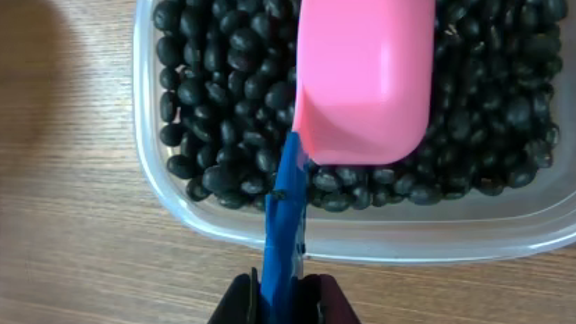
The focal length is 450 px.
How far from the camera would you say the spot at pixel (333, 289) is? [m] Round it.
0.08 meters

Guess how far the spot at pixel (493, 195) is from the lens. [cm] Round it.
16 centimeters

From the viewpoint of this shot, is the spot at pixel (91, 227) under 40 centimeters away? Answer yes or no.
yes

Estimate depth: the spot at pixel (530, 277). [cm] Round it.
19 centimeters

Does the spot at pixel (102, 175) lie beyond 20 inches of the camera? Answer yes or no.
no

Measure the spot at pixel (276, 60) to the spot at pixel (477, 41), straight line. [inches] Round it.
3 inches

